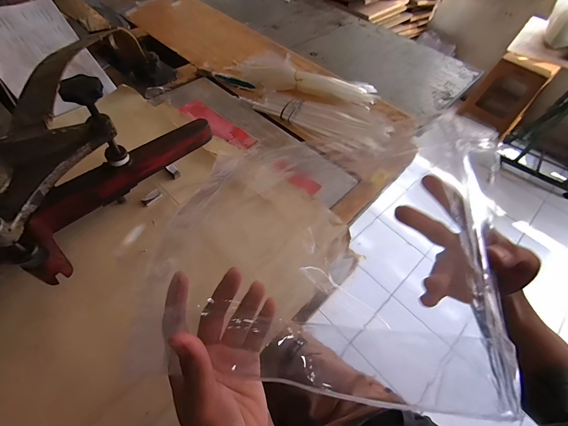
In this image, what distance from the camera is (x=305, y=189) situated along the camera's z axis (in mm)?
419

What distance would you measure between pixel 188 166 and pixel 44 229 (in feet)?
0.632

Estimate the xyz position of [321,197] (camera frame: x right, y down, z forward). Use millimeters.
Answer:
(56, -23, 413)

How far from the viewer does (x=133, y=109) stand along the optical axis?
49.7 centimetres

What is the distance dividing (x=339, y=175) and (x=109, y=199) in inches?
13.12

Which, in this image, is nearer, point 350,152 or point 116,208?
point 116,208

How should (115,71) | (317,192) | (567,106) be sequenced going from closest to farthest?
1. (317,192)
2. (115,71)
3. (567,106)

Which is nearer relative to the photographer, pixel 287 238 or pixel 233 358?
pixel 233 358

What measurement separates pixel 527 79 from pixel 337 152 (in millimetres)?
2445

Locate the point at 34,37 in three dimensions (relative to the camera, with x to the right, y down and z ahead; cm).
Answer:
(-46.4, -32.6, 51.3)

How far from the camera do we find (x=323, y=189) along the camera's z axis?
1.385 feet

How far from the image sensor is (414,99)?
0.651 meters

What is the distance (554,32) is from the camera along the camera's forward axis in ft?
5.338

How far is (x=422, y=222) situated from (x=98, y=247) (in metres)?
0.368

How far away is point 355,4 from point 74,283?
2102 millimetres

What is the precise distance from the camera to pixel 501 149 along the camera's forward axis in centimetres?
230.7

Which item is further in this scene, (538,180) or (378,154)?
(538,180)

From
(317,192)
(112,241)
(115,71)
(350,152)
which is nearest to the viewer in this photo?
(112,241)

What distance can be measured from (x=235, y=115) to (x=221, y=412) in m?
0.467

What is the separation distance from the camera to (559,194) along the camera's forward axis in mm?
2019

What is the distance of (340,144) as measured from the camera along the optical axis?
495 millimetres

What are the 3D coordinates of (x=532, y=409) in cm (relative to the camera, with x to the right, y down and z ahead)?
(31.7, 25.0, 35.1)

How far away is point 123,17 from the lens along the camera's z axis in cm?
73.4
